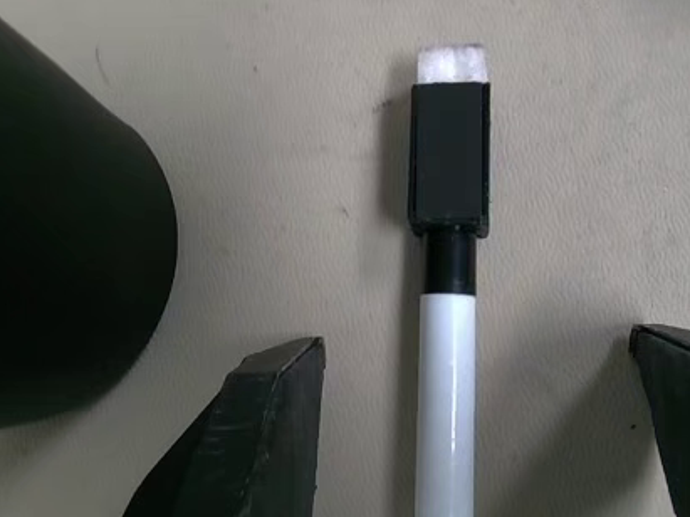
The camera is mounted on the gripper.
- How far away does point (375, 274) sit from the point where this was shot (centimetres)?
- around 11.7 cm
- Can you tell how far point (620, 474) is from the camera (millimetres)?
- around 102 mm
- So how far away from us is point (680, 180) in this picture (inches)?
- around 4.3 in
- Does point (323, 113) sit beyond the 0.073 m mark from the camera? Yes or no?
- yes
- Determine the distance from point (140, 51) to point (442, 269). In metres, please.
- around 0.078 m
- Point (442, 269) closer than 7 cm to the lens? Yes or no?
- no
